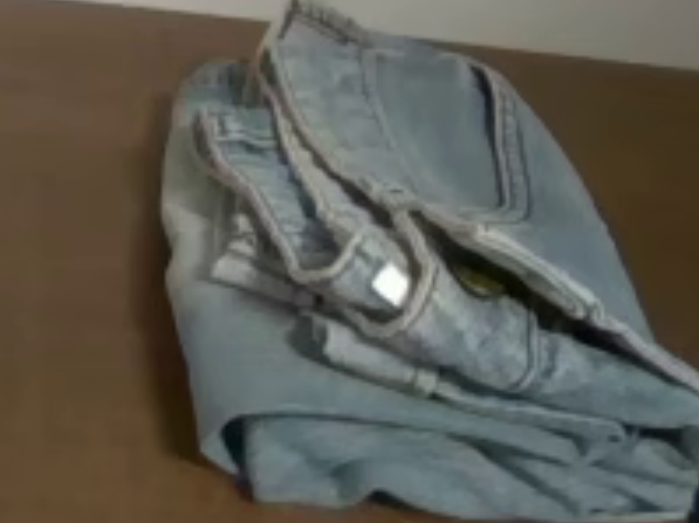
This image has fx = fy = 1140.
Prompt: Estimate how far from the lens the spot at pixel 402,47 is.
Response: About 50.2cm.

Prompt: What's the distance from my viewpoint to the spot at pixel 194,370?
Response: About 36.3cm.

Prompt: Find the distance between the spot at pixel 402,47 and the spot at pixel 490,121.
Response: About 5.2cm.

Prompt: At what distance from the camera does the spot at pixel 402,321 appear?
Response: About 36.8cm.

Prompt: Find the distance between the spot at pixel 447,114 and the camera.
Response: About 47.7cm.

Prompt: Tell me the distance from the camera to the spot at pixel 490,121.
Response: About 48.2cm.

